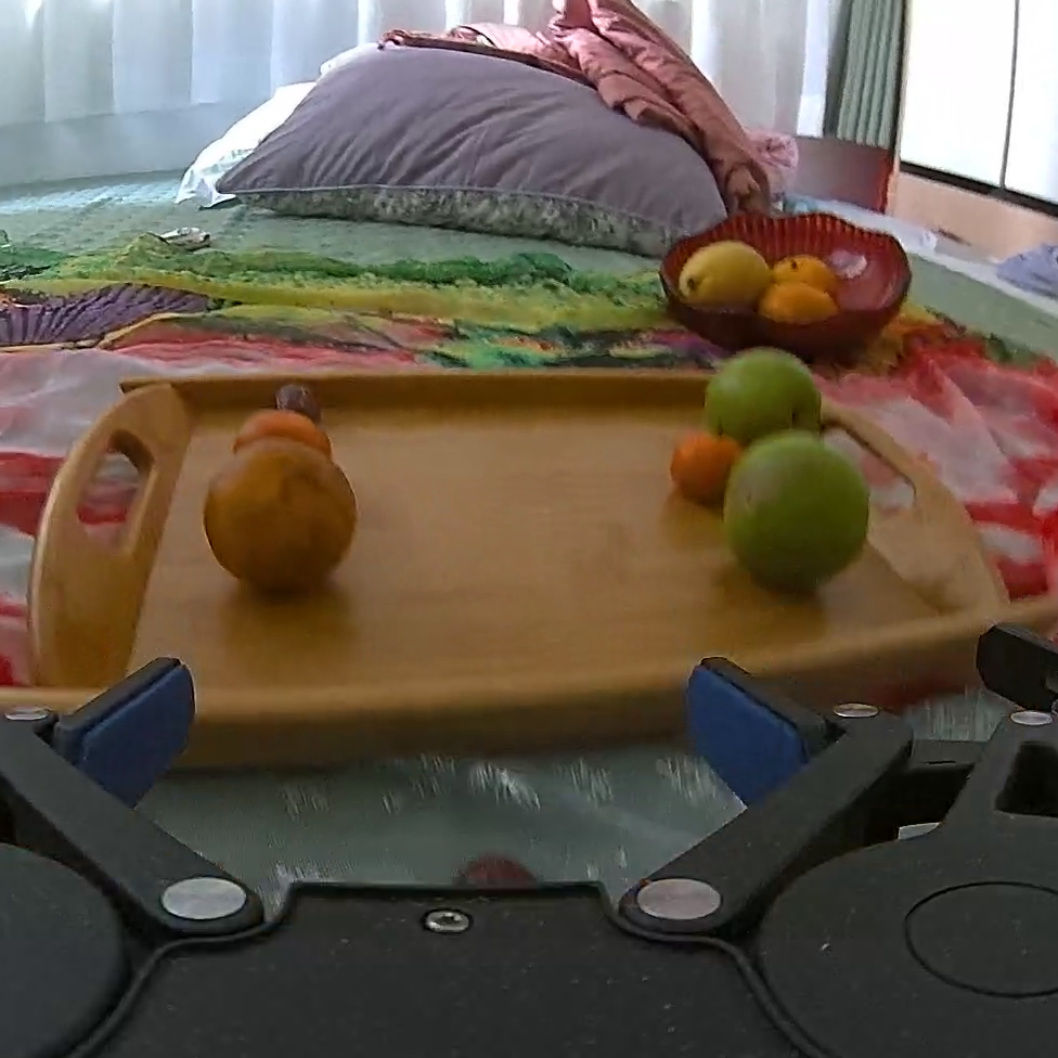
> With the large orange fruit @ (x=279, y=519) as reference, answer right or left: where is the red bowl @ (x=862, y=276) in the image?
Right.
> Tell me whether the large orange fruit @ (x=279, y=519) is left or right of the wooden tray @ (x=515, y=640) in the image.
Left.
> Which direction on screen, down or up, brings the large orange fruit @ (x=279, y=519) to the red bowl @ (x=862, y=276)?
Up.
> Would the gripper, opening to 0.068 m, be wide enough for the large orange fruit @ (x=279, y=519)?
Yes.
